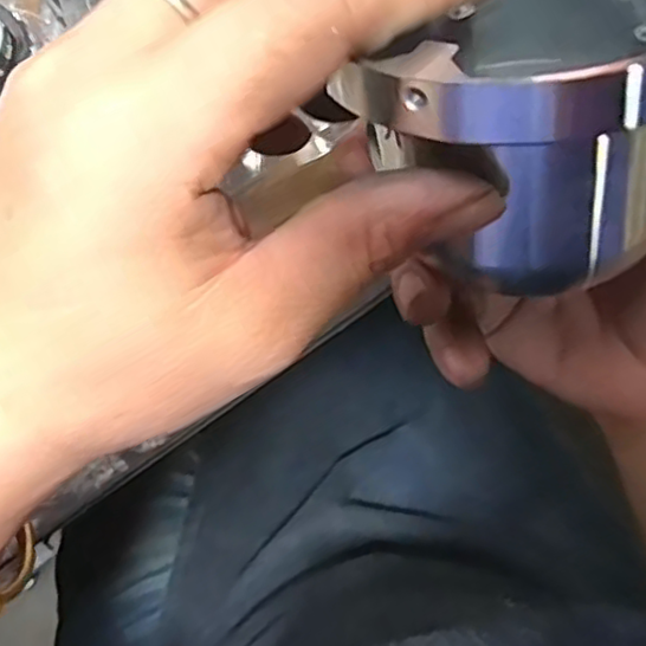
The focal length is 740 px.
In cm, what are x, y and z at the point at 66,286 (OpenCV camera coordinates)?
(-4.3, -0.6, 11.8)

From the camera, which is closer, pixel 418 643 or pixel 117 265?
pixel 117 265

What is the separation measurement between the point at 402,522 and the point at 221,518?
5.06 inches

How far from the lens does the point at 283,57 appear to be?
111mm

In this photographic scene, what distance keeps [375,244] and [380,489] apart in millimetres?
402

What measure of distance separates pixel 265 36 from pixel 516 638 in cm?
22.1

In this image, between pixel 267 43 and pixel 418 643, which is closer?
pixel 267 43

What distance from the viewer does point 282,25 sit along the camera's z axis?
10.9cm

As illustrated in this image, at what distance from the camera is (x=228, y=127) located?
0.112m

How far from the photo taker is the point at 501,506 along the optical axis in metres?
0.517

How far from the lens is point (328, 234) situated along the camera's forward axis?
134 millimetres

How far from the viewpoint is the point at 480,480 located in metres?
0.527

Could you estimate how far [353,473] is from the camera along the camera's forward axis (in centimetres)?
52.0

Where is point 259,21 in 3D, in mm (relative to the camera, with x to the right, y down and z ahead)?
(-10, -46, 108)

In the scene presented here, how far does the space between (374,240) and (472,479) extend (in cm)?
41.7

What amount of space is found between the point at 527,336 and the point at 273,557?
28.4 centimetres

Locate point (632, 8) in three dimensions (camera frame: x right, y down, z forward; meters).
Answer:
(0.072, -0.075, 0.176)

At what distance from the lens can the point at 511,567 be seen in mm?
480

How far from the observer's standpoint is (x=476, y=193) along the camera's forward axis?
140 mm

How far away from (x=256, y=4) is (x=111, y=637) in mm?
454
